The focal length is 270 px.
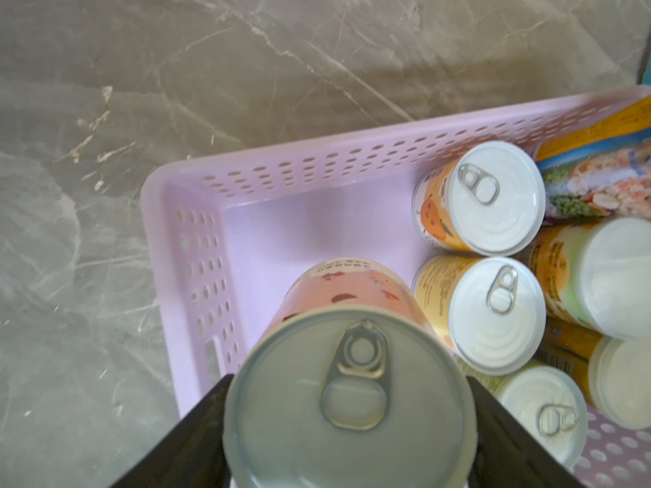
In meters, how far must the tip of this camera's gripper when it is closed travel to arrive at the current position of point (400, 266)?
0.158

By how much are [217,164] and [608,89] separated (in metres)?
0.385

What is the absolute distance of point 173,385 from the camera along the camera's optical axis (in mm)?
227

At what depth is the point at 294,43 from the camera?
0.767 ft

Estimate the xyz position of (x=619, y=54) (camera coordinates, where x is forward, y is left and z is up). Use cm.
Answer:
(26.1, -31.0, 18.7)

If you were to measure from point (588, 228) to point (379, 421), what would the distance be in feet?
0.640

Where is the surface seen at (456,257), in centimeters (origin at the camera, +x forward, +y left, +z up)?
(21.5, -10.7, -1.0)

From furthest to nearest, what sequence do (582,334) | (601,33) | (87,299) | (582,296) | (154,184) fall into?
(601,33) → (87,299) → (582,334) → (582,296) → (154,184)

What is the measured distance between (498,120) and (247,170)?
159 millimetres

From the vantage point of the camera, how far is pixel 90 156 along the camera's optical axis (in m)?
0.221

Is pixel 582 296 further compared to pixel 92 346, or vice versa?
pixel 92 346

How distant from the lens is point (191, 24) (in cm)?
22.7

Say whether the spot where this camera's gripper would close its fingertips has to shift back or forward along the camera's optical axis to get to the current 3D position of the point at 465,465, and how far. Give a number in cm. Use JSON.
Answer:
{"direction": "back", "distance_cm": 2.2}

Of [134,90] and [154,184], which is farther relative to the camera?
[134,90]

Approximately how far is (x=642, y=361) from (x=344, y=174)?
246 mm

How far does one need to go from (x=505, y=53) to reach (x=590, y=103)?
12.0cm

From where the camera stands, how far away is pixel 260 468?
0.085m

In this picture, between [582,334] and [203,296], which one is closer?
[203,296]

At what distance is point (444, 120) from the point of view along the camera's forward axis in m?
0.158

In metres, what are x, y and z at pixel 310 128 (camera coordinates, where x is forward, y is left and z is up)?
(0.235, 0.012, 0.094)

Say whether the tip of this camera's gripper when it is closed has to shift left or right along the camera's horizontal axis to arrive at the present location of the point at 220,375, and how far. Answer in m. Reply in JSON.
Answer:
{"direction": "left", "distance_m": 0.071}

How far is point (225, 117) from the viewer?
0.229m

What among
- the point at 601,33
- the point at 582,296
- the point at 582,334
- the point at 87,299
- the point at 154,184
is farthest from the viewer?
the point at 601,33

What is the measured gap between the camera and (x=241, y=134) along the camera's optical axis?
230 millimetres

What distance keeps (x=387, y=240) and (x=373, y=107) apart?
0.113 metres

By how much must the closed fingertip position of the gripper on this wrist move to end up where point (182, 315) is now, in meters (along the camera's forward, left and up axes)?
(0.051, 0.080, 0.013)

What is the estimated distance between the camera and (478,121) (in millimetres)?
161
